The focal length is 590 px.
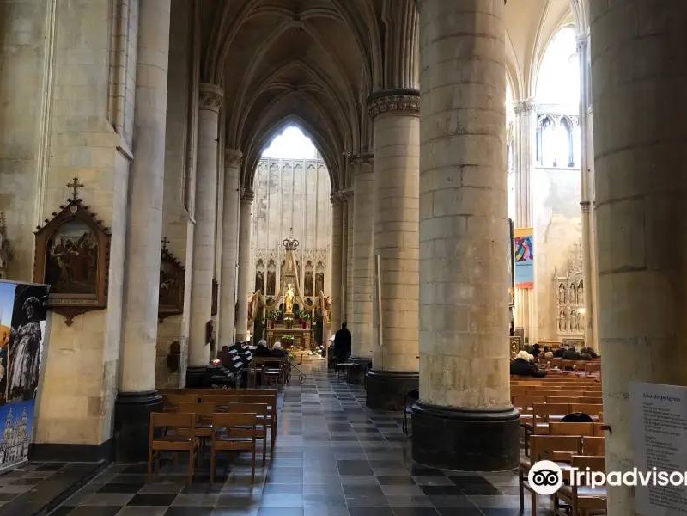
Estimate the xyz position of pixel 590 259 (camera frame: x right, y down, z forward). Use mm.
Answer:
(9629, 50, 23035)

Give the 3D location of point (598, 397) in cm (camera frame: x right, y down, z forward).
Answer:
(390, 213, 902)

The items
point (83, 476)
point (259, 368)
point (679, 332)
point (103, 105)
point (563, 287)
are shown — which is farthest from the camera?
point (563, 287)

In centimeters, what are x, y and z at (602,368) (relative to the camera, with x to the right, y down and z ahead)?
(184, 78, 419)

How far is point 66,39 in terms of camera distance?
8.26 metres

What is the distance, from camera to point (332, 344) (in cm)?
2409

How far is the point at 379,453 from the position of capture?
28.8ft

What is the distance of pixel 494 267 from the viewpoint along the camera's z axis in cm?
826

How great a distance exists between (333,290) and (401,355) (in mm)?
17733

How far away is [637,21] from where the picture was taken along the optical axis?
398 cm

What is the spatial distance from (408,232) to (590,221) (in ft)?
42.0

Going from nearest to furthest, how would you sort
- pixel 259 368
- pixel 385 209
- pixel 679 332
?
pixel 679 332 < pixel 385 209 < pixel 259 368

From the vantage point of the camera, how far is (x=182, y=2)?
14.8 metres

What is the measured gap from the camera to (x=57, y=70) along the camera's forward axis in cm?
819

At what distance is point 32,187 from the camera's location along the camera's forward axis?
8.09 meters

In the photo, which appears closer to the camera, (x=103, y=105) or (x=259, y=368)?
(x=103, y=105)

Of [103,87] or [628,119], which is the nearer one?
[628,119]

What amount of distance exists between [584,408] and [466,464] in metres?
1.86

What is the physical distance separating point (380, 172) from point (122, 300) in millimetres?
7374

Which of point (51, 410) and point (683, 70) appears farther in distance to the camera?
point (51, 410)

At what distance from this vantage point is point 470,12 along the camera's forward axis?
850 cm

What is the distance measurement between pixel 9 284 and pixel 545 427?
7001mm

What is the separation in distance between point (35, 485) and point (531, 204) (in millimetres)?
24980
